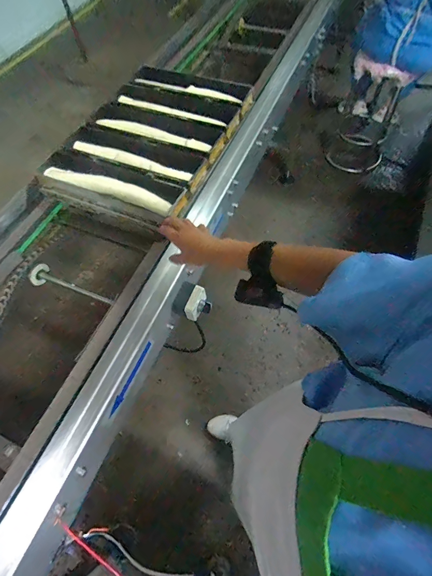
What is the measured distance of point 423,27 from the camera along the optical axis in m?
1.235

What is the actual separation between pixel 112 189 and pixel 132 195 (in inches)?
2.10

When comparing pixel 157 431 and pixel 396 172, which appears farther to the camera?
pixel 396 172

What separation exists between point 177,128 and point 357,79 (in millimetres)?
1320

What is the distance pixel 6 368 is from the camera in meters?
0.787

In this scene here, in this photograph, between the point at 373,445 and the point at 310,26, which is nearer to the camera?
the point at 373,445

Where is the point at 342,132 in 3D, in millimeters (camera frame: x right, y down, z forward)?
(830, -1017, 2005)

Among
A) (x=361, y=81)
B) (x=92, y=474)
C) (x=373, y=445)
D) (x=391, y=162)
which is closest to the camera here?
(x=373, y=445)

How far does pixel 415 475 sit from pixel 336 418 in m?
0.077

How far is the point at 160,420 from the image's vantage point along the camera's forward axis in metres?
1.316

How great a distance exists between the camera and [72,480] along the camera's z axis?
0.528 m

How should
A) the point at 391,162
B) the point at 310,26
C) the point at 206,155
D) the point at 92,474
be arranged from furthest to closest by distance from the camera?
1. the point at 391,162
2. the point at 310,26
3. the point at 206,155
4. the point at 92,474

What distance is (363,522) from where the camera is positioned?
0.181 metres

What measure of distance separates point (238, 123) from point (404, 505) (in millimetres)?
885

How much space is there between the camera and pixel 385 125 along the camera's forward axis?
6.036 ft

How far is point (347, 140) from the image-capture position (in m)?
2.026

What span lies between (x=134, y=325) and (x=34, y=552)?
0.465 metres

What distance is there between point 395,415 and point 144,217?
25.20 inches

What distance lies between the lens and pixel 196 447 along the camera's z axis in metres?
1.294

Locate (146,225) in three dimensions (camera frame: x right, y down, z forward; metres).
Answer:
(-0.163, -0.147, 0.720)

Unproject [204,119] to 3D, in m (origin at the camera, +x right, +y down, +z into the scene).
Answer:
(-0.030, -0.457, 0.829)

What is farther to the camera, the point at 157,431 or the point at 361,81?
the point at 361,81

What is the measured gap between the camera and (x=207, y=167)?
2.531 feet
